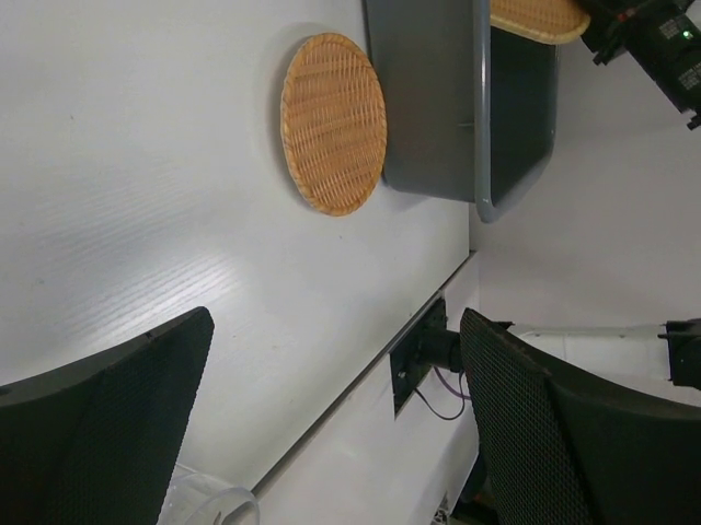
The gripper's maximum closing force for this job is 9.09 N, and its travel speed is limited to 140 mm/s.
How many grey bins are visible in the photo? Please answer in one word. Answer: One
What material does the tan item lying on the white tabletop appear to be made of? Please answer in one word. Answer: Wicker
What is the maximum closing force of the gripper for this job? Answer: The maximum closing force of the gripper is 9.09 N.
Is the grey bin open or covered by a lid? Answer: The grey bin is open.
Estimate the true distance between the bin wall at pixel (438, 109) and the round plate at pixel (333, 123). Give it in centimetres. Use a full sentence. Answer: The estimated distance from the round plate at pixel (333, 123) to the bin wall at pixel (438, 109) is 11.6 centimetres.
